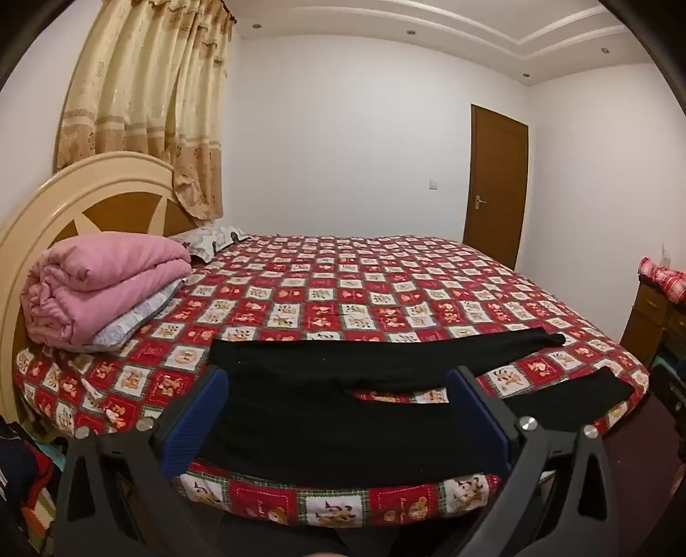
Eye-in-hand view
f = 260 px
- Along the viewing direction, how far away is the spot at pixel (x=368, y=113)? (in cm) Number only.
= 214.5
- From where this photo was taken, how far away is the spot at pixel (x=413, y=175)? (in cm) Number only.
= 240.4
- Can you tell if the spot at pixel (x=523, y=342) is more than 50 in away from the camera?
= no
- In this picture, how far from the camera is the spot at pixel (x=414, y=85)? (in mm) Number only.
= 2015
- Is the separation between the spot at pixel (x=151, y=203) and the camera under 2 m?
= yes
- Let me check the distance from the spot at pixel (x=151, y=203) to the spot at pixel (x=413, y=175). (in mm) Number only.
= 2329
